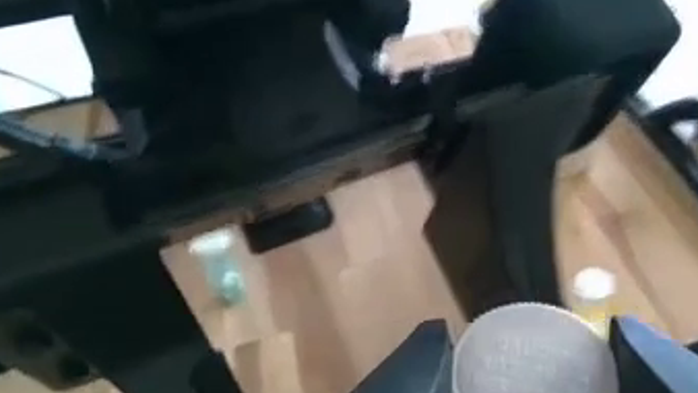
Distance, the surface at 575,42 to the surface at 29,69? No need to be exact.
My estimate is 83 cm.
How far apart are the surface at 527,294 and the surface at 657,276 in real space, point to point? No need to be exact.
It's about 41 cm.
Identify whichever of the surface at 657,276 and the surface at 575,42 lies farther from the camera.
That's the surface at 657,276.
